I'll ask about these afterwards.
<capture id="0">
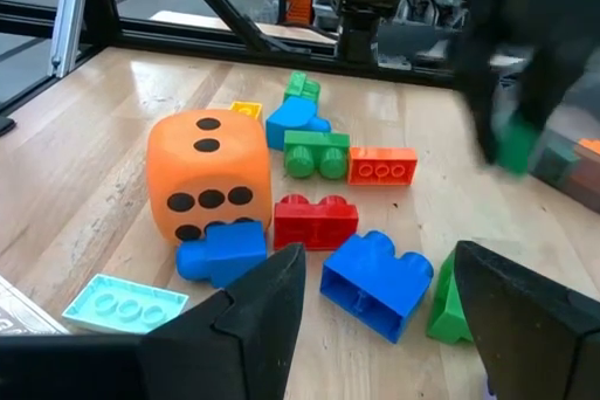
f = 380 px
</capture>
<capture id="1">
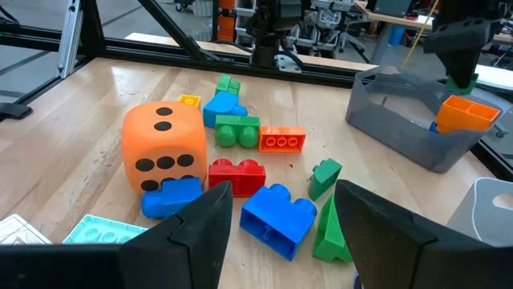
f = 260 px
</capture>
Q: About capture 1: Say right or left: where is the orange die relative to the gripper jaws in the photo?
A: left
